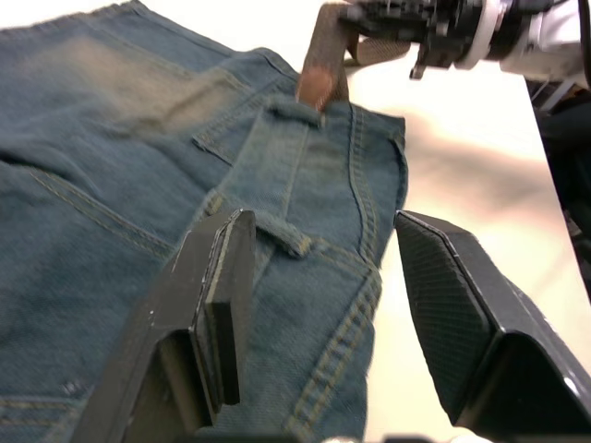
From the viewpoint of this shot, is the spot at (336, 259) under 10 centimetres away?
no

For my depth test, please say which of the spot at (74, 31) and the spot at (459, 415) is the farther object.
the spot at (74, 31)

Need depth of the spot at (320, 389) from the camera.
about 15.1 centimetres

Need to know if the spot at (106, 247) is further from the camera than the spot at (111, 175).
no

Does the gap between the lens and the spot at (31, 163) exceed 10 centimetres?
yes

